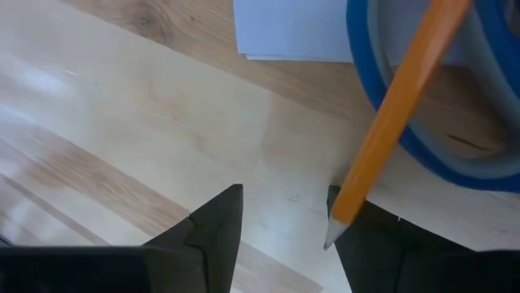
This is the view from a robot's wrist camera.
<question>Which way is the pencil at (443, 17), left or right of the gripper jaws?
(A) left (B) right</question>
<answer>B</answer>
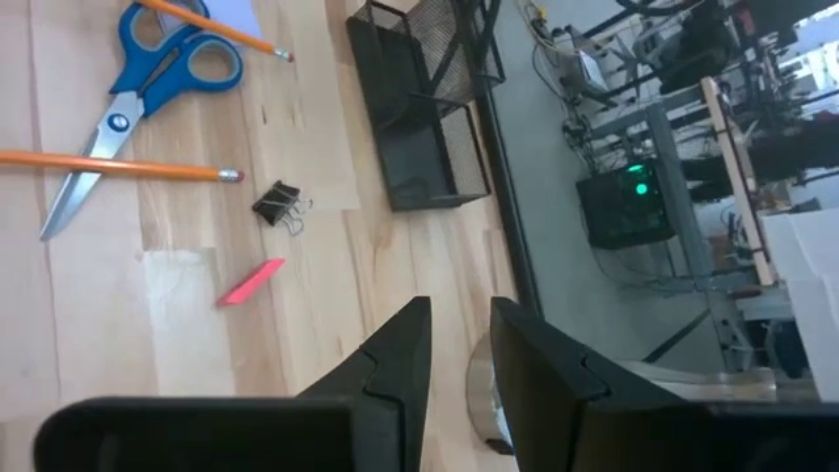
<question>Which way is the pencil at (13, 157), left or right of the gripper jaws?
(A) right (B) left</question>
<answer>B</answer>
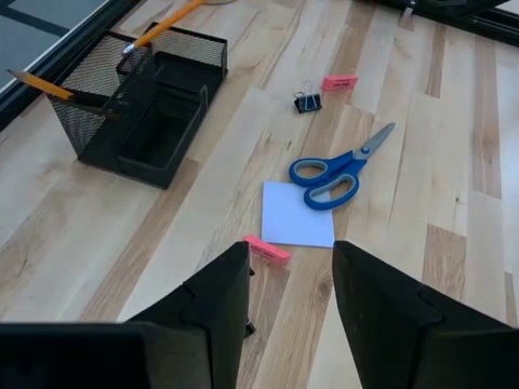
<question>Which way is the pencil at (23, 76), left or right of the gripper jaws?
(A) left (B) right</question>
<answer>A</answer>
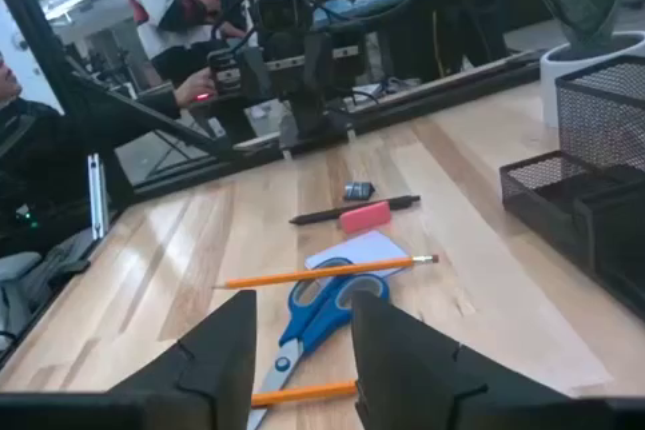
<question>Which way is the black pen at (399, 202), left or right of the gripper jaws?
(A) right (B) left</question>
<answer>A</answer>
